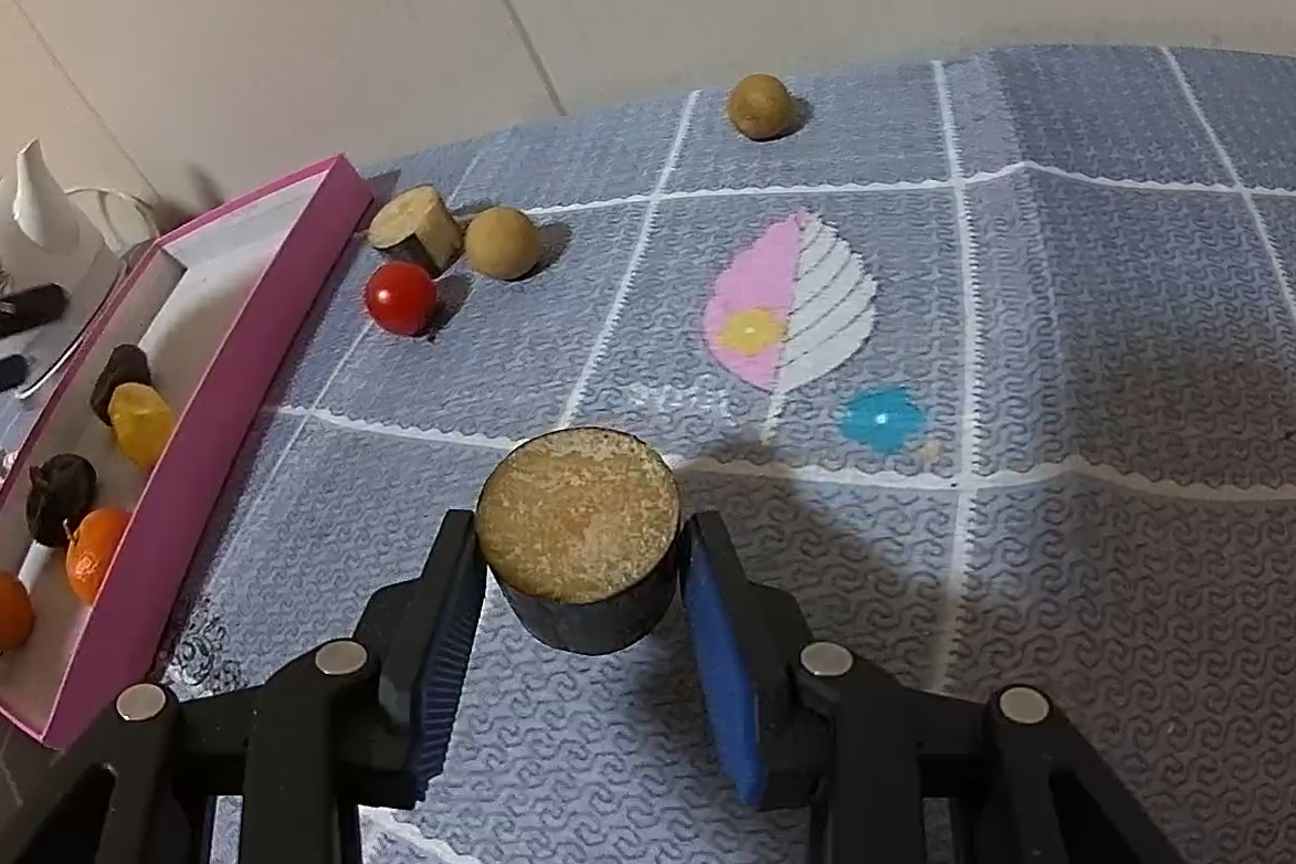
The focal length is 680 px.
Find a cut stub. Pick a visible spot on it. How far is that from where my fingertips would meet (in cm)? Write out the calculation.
Where the fingertips would meet: pixel (589, 533), depth: about 12.9 cm
Cut stub: pixel (580, 515), depth: about 11.5 cm
Ahead = object depth - fingertip depth = 11.5 - 12.9 = -1.4 cm
Right of the fingertips: about -0.2 cm
Down from the fingertips: about -0.7 cm
Distance = sqrt(ahead^2 + right^2 + down^2) = sqrt((-1.4)^2 + (-0.2)^2 + (-0.7)^2) = 1.6 cm
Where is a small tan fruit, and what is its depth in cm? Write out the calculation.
Location: (499, 236)
Opposite edges: (464, 243), (540, 243)
Apparent span = 540 - 464 = 76 px
Physical span: about 2.7 cm
Distance from the camera = focal length * physical span / apparent span = 680 * 2.7 / 76 = 24.2 cm
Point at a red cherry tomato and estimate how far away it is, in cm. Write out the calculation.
Location: (396, 296)
Opposite edges: (384, 328), (416, 265)
Apparent span = sqrt((416 - 384)^2 + (328 - 265)^2) = 71 px
Physical span: about 2.5 cm
Distance from the camera = focal length * physical span / apparent span = 680 * 2.5 / 71 = 23.9 cm
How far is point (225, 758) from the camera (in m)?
0.063
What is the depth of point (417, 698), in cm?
7.3
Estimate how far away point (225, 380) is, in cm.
24.0
